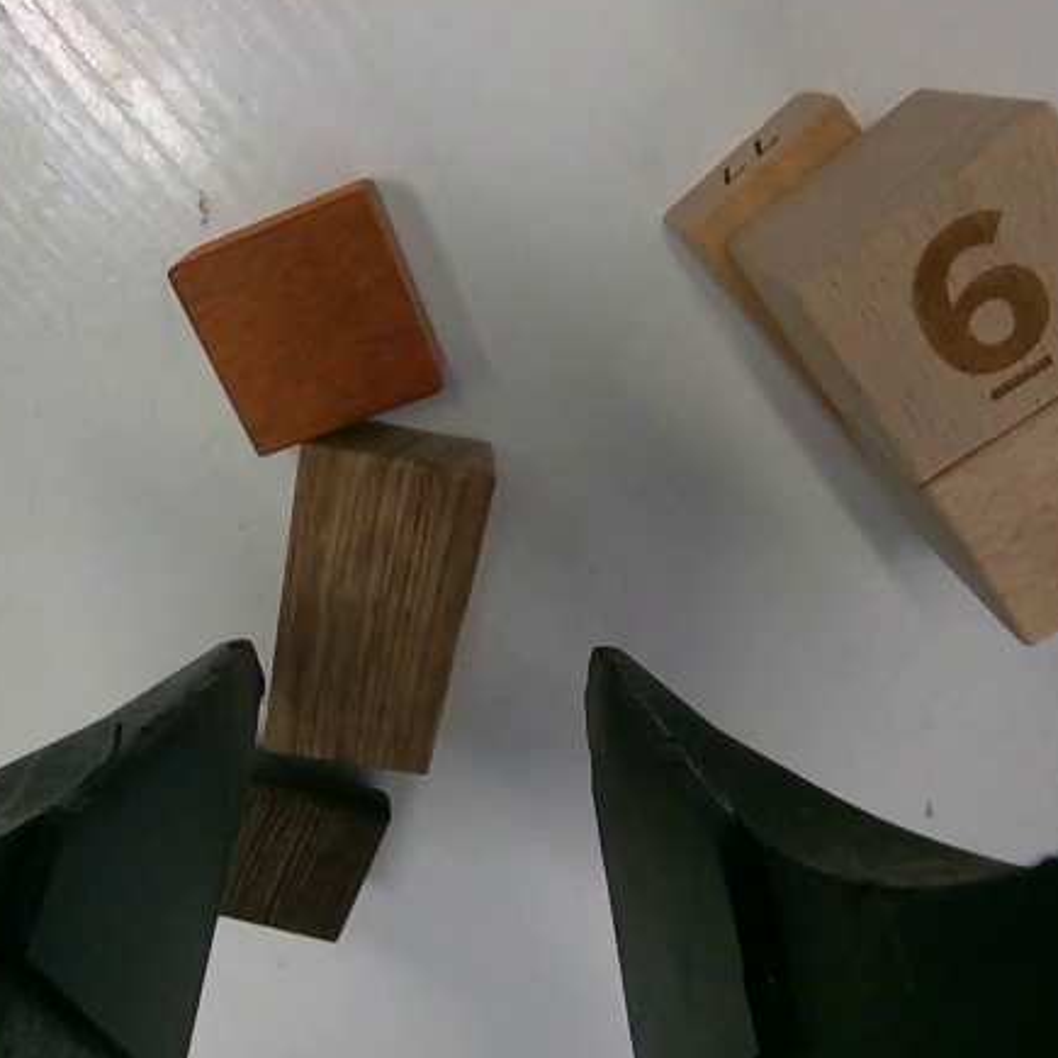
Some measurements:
Suppose the wrist-camera picture is spun 180 degrees. Of the small dark block @ column 307, row 854 or the reddish-orange block @ column 307, row 312, which ends up closer to the image's bottom? The reddish-orange block
If an object sitting exactly at the photo's centre swapped places with the reddish-orange block @ column 307, row 312, which way would the reddish-orange block @ column 307, row 312 move, right or left? Right
Swinging the camera left or right would put the small dark block @ column 307, row 854 farther from the centre of view. Which is it? Right
If the reddish-orange block @ column 307, row 312 were pushed a little toward the right edge of the frame, would it get farther from the centre? No
